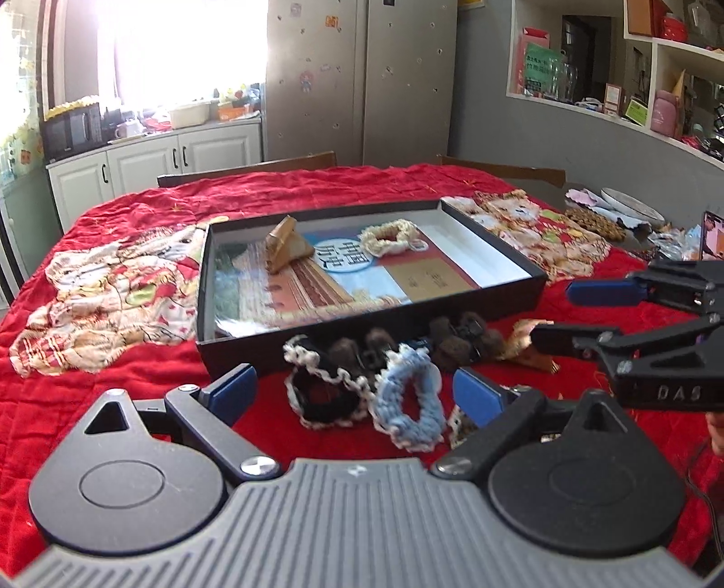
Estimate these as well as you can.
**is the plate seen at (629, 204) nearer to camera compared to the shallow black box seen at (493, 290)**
no

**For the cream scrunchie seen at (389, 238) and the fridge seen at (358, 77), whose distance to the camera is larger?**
the fridge

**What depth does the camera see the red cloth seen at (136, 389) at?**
approx. 20.8 centimeters

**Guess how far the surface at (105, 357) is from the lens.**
approx. 23.4 centimeters

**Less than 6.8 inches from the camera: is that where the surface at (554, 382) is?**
no

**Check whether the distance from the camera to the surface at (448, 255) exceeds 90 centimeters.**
no

